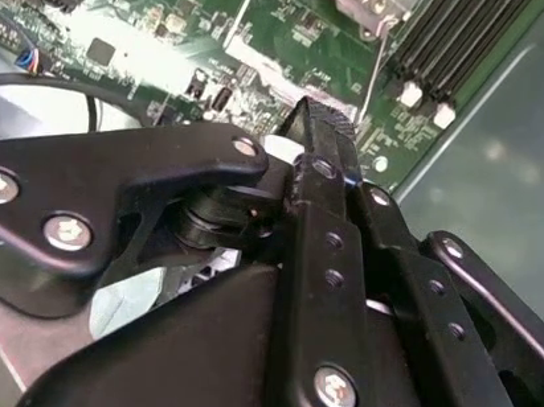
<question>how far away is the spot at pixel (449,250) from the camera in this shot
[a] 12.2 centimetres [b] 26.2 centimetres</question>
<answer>[a] 12.2 centimetres</answer>
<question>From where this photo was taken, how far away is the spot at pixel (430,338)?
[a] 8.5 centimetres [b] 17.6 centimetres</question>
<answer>[a] 8.5 centimetres</answer>
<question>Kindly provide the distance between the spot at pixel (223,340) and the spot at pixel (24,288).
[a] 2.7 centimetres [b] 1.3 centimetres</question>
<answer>[a] 2.7 centimetres</answer>
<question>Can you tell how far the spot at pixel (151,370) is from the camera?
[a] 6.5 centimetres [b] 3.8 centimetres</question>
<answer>[a] 6.5 centimetres</answer>
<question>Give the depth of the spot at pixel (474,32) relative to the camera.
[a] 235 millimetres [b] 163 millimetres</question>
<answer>[a] 235 millimetres</answer>
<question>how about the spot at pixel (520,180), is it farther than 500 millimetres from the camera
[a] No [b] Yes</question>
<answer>[a] No</answer>
